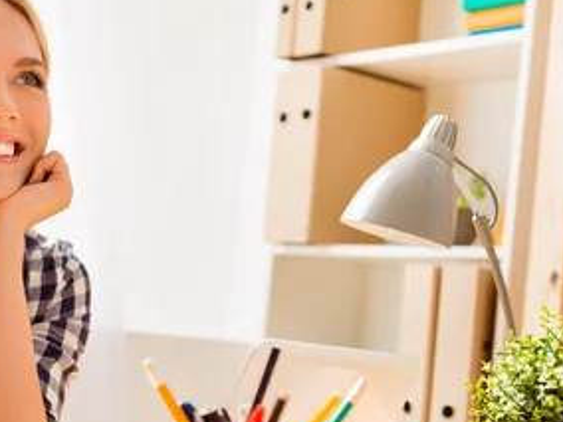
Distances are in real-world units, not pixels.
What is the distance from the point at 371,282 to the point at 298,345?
1917 mm

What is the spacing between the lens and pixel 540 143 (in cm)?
245

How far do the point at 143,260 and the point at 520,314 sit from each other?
929 millimetres

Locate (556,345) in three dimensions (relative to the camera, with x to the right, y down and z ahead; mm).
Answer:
(233, 115, 1188)

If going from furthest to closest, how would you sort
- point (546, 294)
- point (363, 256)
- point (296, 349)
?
point (363, 256), point (546, 294), point (296, 349)

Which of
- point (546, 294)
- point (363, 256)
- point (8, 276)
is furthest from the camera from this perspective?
point (363, 256)

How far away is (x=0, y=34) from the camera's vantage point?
170cm

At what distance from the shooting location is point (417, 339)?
8.68ft

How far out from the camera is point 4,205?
1.68 m

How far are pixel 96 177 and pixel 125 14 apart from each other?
14.8 inches

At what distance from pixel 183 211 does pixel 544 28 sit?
0.95m

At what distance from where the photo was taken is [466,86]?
3.01 m

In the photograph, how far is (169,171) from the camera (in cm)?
307

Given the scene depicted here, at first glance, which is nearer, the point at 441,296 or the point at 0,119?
the point at 0,119

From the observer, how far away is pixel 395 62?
2.83 meters

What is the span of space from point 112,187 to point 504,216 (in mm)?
811

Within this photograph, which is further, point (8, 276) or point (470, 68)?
point (470, 68)

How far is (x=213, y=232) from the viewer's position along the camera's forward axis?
125 inches

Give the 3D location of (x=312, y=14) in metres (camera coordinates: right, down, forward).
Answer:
(0.06, -0.41, 2.88)

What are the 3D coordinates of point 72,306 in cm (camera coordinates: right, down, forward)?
(-28, 13, 183)

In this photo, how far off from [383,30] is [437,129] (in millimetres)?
1499

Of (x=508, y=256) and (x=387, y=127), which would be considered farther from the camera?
(x=387, y=127)

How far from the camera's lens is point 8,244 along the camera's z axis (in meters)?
1.64
